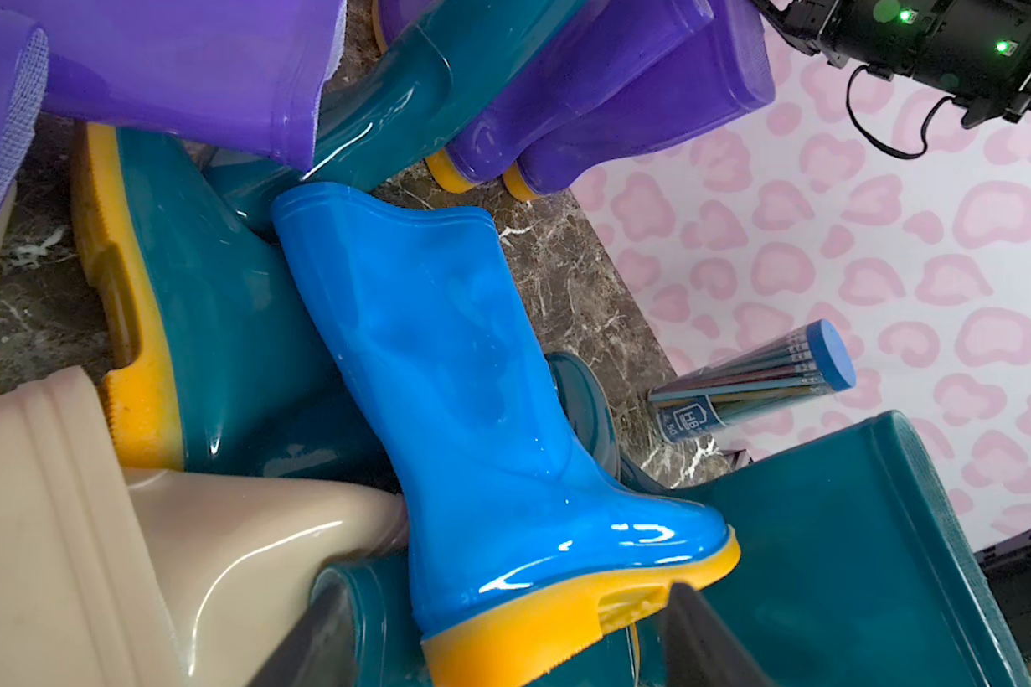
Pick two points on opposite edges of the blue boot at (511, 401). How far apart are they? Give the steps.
Actual size ~ 26.4 cm
Endpoints: (446, 210), (595, 643)
Size in pixels = sqrt((595 - 446)**2 + (643 - 210)**2) = 458 px
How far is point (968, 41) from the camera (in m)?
0.354
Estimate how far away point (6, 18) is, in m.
0.206
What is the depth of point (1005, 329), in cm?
61.6
